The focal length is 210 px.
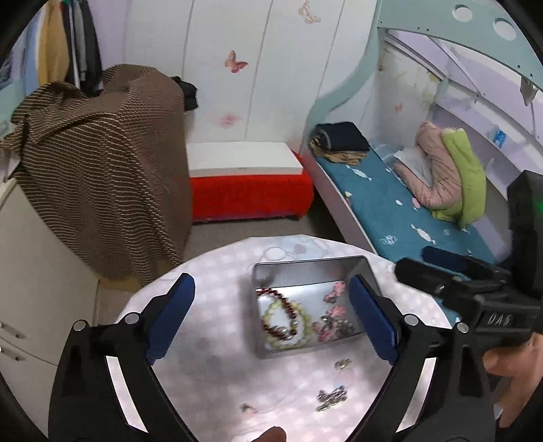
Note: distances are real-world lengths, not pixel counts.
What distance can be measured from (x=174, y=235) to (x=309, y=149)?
0.96 m

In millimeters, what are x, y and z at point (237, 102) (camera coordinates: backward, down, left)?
(-1037, -659, 194)

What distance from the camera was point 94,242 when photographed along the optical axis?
52.3 centimetres

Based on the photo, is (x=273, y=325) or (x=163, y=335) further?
(x=273, y=325)

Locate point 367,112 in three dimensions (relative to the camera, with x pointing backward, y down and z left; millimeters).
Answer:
(-1229, -755, -678)

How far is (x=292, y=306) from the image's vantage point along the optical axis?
24.5cm

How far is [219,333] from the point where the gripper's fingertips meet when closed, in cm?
14.4

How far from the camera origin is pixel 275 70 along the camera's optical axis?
0.94 meters

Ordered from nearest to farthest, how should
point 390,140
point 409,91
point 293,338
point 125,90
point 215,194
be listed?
point 293,338 → point 125,90 → point 215,194 → point 409,91 → point 390,140

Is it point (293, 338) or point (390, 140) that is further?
point (390, 140)

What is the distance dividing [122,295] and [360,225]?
1188mm

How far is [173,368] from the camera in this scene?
0.558ft

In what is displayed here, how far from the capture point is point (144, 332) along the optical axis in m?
0.06

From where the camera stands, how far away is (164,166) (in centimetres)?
58.8

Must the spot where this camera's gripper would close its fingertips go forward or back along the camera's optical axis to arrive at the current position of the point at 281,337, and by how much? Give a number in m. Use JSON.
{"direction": "forward", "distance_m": 0.083}

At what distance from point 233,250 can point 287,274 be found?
0.10 m

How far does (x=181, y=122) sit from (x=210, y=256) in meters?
0.65

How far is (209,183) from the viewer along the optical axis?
3.211 ft

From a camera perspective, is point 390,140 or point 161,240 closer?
point 161,240

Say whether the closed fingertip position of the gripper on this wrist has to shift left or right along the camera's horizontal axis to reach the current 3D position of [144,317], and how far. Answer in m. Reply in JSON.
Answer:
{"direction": "left", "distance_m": 0.053}

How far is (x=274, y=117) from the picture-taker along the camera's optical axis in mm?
1161

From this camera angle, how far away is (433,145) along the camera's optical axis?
937 mm

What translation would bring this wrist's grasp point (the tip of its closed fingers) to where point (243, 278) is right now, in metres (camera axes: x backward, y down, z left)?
(-0.141, 0.045, 0.038)

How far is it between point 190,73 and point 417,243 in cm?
141.3

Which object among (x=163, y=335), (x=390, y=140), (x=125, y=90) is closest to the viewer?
(x=163, y=335)

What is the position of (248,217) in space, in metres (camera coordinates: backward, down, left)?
(-1.217, -0.009, 0.137)

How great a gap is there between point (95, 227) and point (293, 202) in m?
1.01
